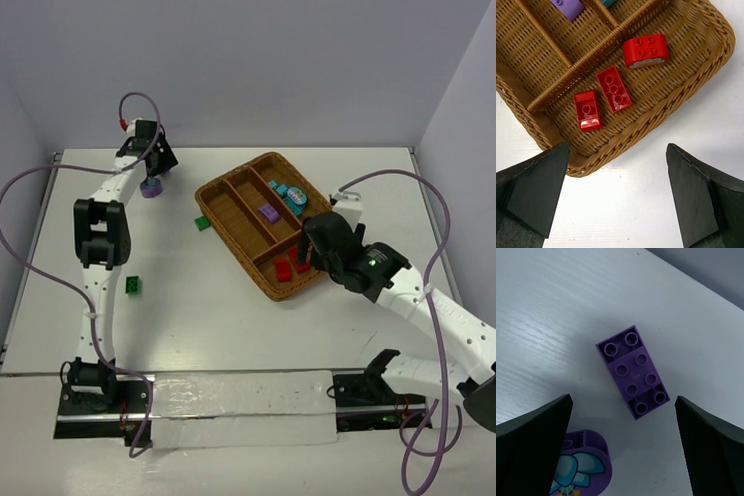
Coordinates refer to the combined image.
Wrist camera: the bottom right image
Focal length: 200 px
### How far does the camera sit from the purple two-by-four lego located at (633, 371)?
(A) 20 cm
(B) 14 cm
(B) 14 cm

### Is the pointing axis of your fingers within 3 cm of the purple two-by-four lego located at (633, 371)?
(A) Yes
(B) No
(A) Yes

